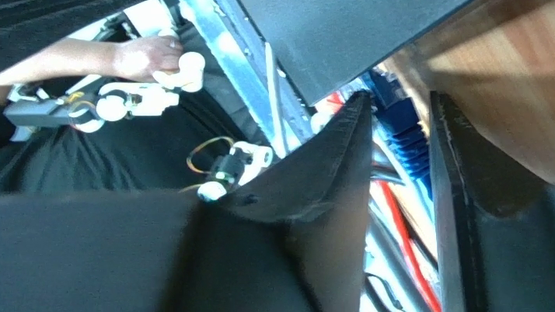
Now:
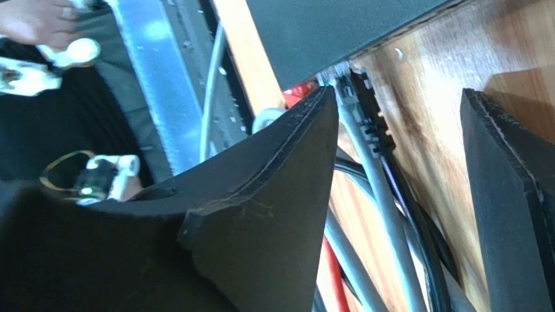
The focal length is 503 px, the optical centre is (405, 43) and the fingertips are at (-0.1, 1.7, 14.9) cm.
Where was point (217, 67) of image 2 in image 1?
[275, 70]
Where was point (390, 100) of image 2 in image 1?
[419, 101]
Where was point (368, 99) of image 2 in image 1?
[403, 100]
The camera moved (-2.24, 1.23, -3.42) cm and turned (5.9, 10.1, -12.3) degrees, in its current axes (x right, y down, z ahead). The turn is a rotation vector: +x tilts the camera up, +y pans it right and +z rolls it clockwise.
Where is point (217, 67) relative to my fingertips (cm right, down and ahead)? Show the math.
Same point in image 1: (275, 70)
Lens distortion: small
Without the rotation = (275, 70) rotated by (-5.9, -10.1, 12.3) degrees = (165, 85)
Shift in x = 165 - 217 = -52 px
Pixels from centre = 165 - 405 = -240 px
Depth = (focal length × move right - pixels from centre × move ahead) / shift = (503 × (-2.24) - (-240) × (-3.42)) / (-52) = (-1126.72 - 820.8) / (-52) = -1947.52 / (-52) = 37.5 cm
Right of the camera = (x - centre x) × depth / focal length = (217 - 405) × 37.5 / 503 = -14.0 cm
Down from the camera = (y - centre y) × depth / focal length = (67 - 43) × 37.5 / 503 = 1.8 cm
From the fingertips = (right, down, depth) - fingertips = (-14.0, 1.8, 37.5) - (-0.1, 1.7, 14.9) = (-13.9, 0.1, 22.6) cm
Would closing now pinch that exact spot? no
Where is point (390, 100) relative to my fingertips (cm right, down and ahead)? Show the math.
Same point in image 1: (419, 101)
Lens distortion: small
Without the rotation = (419, 101) rotated by (-5.9, -10.1, 12.3) degrees = (311, 147)
Shift in x = 311 - 390 = -79 px
Pixels from centre = 311 - 405 = -94 px
Depth = (focal length × move right - pixels from centre × move ahead) / shift = (503 × (-2.24) - (-94) × (-3.42)) / (-79) = (-1126.72 - 321.48) / (-79) = -1448.2 / (-79) = 18.3 cm
Right of the camera = (x - centre x) × depth / focal length = (390 - 405) × 18.3 / 503 = -0.5 cm
Down from the camera = (y - centre y) × depth / focal length = (100 - 43) × 18.3 / 503 = 2.1 cm
From the fingertips = (right, down, depth) - fingertips = (-0.5, 2.1, 18.3) - (-0.1, 1.7, 14.9) = (-0.4, 0.4, 3.4) cm
Would closing now pinch that exact spot? no
